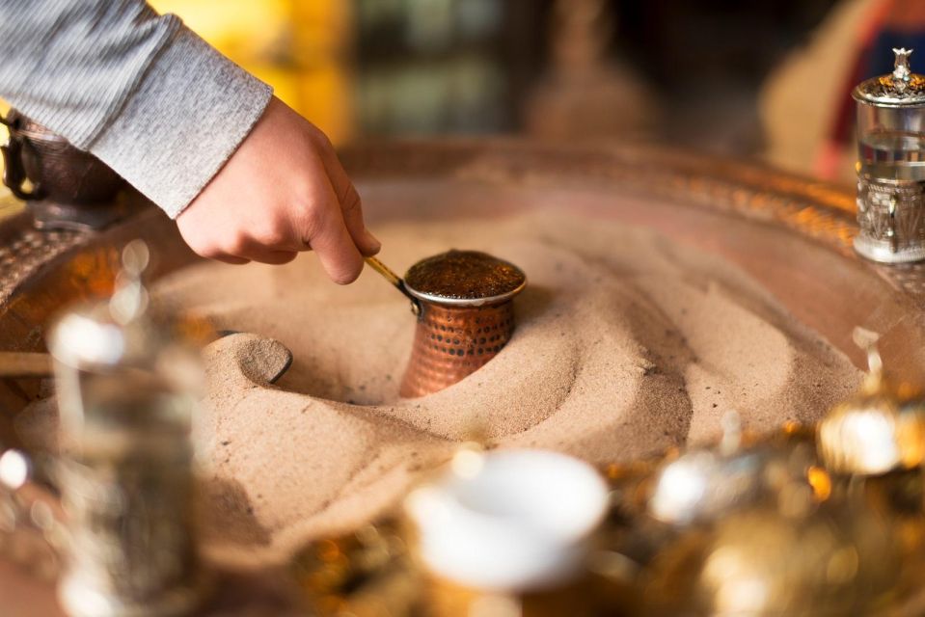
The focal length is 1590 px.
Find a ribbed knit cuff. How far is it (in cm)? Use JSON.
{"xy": [181, 121], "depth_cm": 83.2}
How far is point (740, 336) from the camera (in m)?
0.92
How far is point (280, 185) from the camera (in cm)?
84.7
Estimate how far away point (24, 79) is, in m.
0.83
